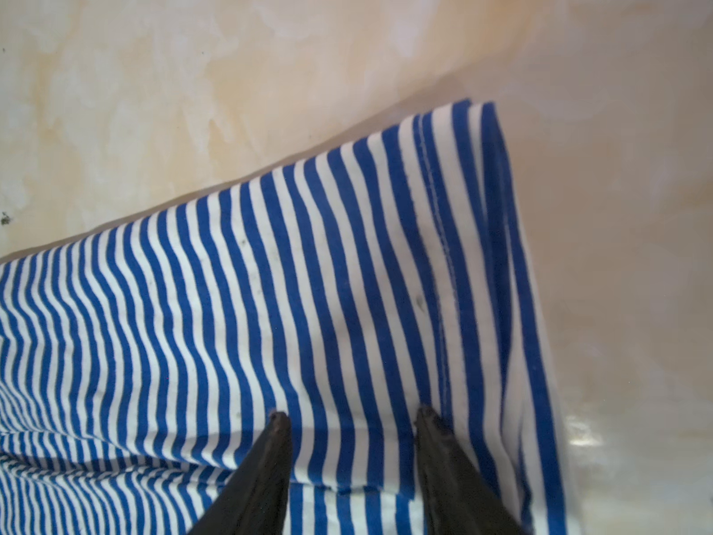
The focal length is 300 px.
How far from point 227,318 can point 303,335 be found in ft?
0.107

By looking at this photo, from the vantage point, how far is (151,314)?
126 mm

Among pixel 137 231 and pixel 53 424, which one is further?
pixel 53 424

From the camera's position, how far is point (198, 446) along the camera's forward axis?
0.415 ft

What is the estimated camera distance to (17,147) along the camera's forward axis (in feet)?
0.479

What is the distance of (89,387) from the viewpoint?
143 mm

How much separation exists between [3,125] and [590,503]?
287mm

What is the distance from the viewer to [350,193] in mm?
94

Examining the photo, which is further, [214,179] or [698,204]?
[214,179]

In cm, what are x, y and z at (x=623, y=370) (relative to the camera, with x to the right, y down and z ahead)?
(7.3, 2.6, 8.4)

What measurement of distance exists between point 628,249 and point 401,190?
0.061 meters

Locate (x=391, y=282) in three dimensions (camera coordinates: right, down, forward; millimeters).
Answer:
(11, 4, 95)

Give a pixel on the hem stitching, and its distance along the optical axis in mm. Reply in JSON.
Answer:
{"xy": [440, 232], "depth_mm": 88}

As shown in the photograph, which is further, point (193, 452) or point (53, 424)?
point (53, 424)

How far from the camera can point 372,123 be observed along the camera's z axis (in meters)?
0.094

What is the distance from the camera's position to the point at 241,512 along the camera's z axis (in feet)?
0.199

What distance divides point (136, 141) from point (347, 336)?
117 mm

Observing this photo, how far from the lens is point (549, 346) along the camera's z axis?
0.286ft
